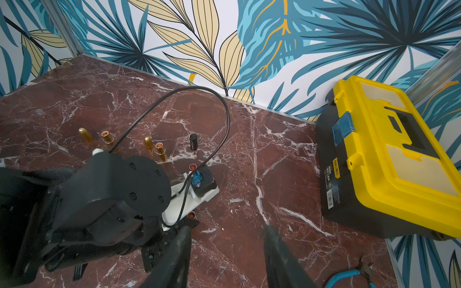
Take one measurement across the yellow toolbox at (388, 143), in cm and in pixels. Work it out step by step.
Actual size ≈ 35.5 cm
Edges: (388, 85), (388, 237)
Size in pixels = 237 - 85 = 152 px
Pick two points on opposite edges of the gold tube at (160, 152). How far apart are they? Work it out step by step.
Actual size ≈ 5.1 cm
Edges: (156, 143), (165, 160)
Size in pixels = sqrt((165 - 156)^2 + (160 - 143)^2) = 19 px
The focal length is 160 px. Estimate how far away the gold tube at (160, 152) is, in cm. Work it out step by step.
Depth = focal length * actual size / size in pixels = 160 * 5.1 / 19 = 42.9 cm
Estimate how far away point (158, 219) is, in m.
0.218
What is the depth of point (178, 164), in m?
0.429
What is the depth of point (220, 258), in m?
0.320
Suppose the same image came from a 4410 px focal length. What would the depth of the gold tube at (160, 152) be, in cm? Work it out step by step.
Depth = focal length * actual size / size in pixels = 4410 * 5.1 / 19 = 1183.7 cm
